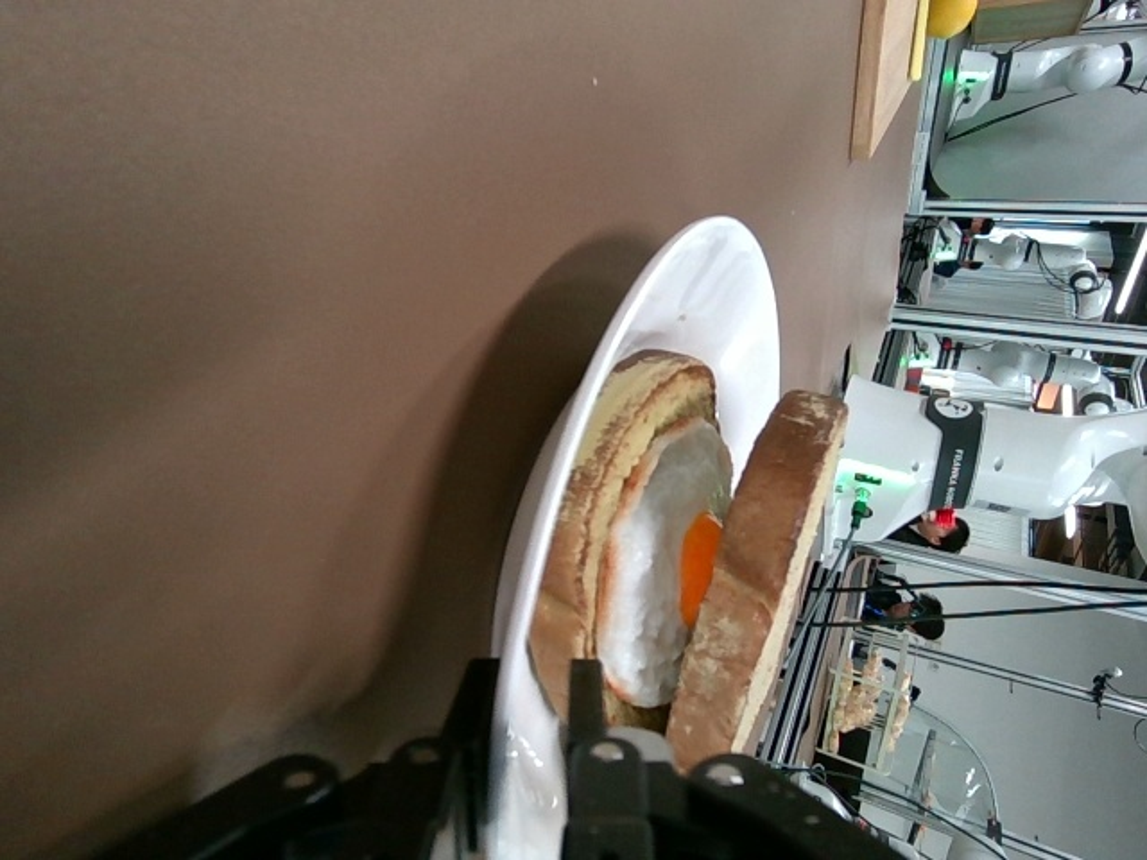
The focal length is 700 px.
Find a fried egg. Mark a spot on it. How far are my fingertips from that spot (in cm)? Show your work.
Where the fingertips would meet: pixel (535, 700), depth ~ 16.4 cm
Fried egg: pixel (667, 524), depth ~ 20.1 cm
Forward = object depth - fingertip depth = 20.1 - 16.4 = 3.7 cm
Right of the fingertips ~ 3.6 cm
Down from the fingertips ~ -3.7 cm
Total distance = sqrt(forward**2 + right**2 + down**2) = sqrt(3.7**2 + 3.6**2 + (-3.7)**2) = 6.4 cm
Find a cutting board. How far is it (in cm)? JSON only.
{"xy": [873, 85], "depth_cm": 55.4}
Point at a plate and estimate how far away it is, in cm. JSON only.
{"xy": [703, 303], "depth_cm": 22.1}
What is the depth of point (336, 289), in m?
0.117
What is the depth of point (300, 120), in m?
0.106
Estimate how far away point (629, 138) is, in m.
0.208
